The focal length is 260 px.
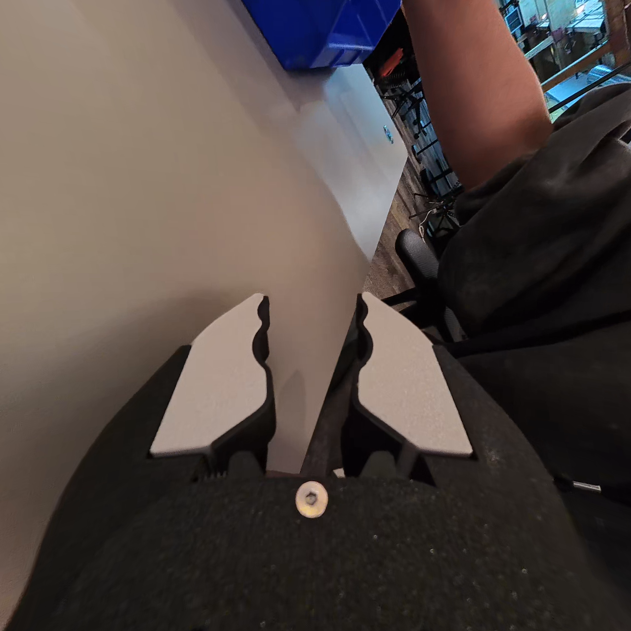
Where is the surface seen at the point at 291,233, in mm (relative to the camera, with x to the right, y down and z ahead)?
(-20, -68, 222)

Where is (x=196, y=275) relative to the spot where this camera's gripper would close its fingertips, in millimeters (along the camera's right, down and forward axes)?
(-67, -13, 9)

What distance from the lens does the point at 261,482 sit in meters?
0.05

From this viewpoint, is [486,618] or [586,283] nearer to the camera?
[486,618]

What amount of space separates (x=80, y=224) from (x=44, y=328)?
4.9 cm

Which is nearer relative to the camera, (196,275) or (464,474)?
(464,474)

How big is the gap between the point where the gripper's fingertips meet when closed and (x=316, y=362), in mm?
75

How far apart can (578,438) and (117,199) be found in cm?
33.0

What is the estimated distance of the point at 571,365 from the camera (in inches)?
8.39

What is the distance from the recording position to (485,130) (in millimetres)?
288

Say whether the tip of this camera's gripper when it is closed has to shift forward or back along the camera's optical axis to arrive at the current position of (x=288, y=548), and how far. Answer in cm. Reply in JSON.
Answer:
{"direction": "back", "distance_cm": 10.0}

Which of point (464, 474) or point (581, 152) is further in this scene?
point (581, 152)

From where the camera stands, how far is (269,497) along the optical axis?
0.161 feet

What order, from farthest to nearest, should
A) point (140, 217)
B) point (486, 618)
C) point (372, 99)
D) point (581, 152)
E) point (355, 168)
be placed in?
point (372, 99) > point (355, 168) > point (581, 152) > point (140, 217) > point (486, 618)

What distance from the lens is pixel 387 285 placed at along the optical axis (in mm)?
1906

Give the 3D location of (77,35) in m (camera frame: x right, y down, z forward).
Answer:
(-0.126, -0.148, 0.140)

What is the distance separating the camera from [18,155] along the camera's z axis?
11.0cm

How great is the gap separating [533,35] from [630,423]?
722.5 cm

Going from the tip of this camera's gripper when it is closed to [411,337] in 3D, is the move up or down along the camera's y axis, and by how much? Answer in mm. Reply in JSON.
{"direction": "down", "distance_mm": 17}

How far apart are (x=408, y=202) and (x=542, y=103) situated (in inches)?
109.44

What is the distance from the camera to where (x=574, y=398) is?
20.3cm

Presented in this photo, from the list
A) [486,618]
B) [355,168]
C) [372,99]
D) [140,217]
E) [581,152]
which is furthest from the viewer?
[372,99]

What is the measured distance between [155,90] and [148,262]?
4.67 inches

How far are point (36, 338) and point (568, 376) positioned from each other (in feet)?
1.08

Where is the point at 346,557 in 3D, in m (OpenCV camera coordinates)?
(0.005, 0.039, 0.042)

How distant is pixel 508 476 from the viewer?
0.184 ft

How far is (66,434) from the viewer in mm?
98
